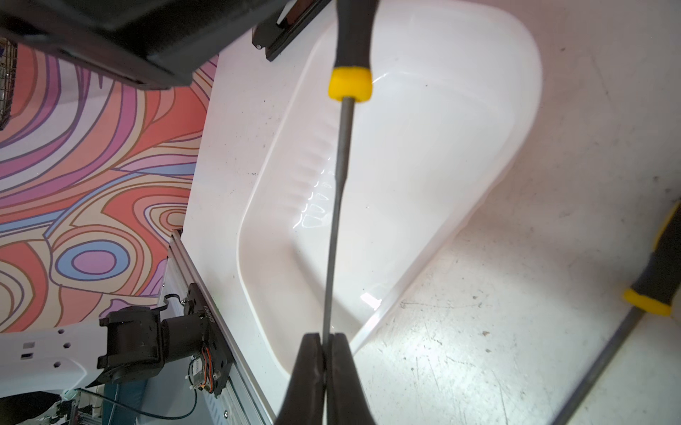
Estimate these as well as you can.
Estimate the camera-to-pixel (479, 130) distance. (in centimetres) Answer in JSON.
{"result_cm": 16.1}

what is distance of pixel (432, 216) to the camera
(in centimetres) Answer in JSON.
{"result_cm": 17.9}

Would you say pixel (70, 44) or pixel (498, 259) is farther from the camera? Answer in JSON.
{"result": "pixel (498, 259)"}

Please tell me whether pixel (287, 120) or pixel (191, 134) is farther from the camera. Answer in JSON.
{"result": "pixel (191, 134)"}

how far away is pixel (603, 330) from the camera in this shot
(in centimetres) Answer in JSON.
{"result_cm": 11.9}

